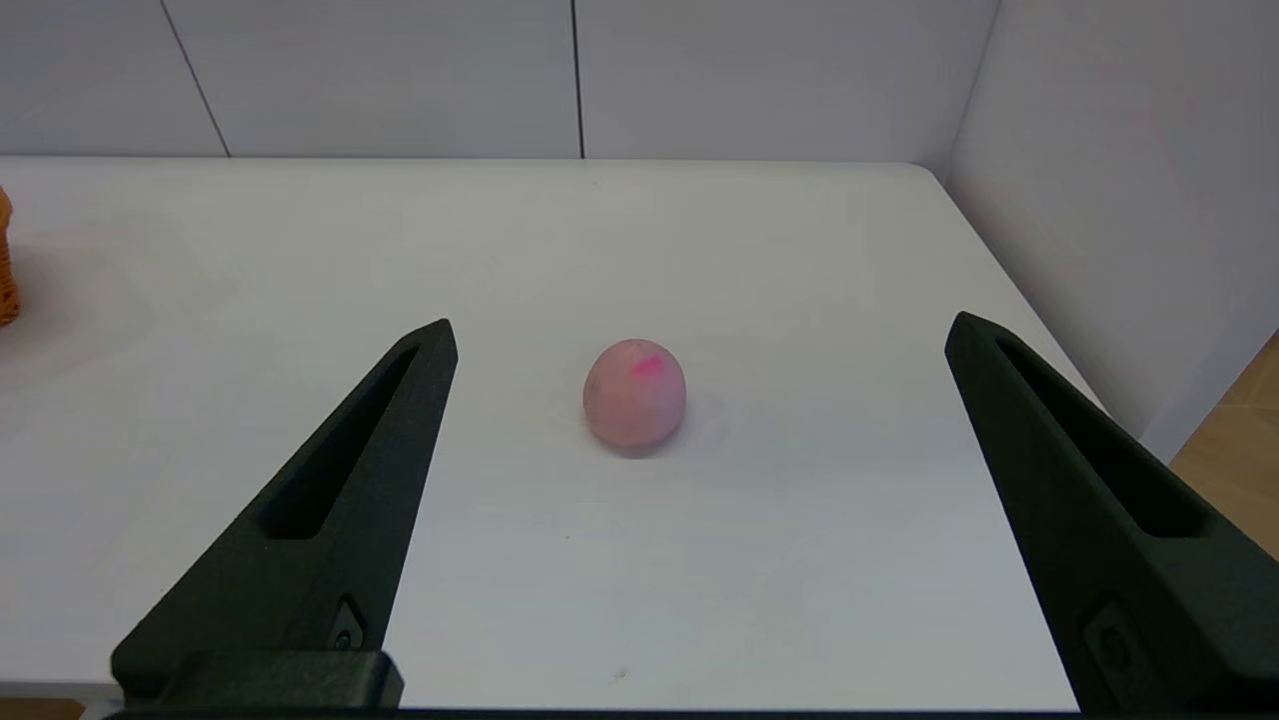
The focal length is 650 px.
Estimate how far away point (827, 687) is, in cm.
26.0
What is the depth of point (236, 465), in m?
0.357
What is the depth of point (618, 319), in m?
0.462
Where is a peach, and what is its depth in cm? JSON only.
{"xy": [635, 393], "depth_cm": 32.7}
